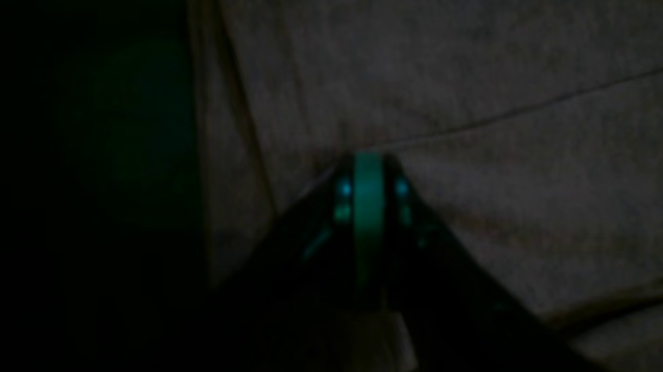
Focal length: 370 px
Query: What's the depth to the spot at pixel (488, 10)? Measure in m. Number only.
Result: 0.108
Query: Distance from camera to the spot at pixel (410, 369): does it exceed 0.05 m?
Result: yes
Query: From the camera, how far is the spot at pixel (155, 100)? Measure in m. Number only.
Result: 0.105
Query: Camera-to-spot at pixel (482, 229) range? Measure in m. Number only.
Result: 0.115
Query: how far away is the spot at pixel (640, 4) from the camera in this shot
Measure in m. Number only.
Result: 0.113
